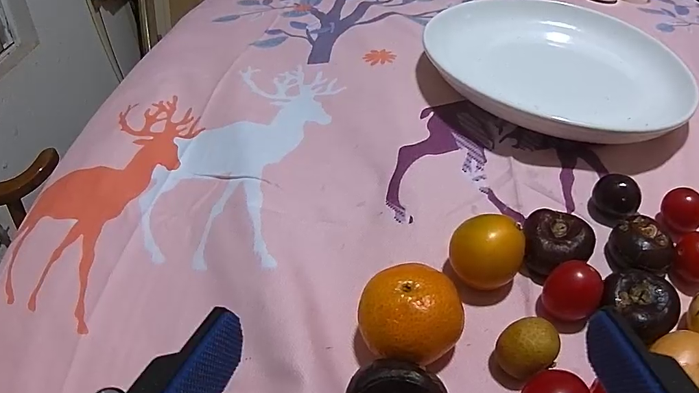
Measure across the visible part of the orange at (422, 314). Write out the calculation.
True size ≈ 4.5 cm
Edges: (359, 302), (463, 322)
Size in the image = √((463 − 359)² + (322 − 302)²) = 106 px
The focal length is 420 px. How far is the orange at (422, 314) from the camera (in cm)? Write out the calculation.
Distance from the camera = focal length × true size / size in the image = 420 × 4.5 / 106 = 17.8 cm
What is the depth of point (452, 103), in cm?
33.7
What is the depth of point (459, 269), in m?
0.20
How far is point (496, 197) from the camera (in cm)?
26.6
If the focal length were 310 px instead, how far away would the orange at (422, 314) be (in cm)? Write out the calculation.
Distance from the camera = focal length × true size / size in the image = 310 × 4.5 / 106 = 13.2 cm
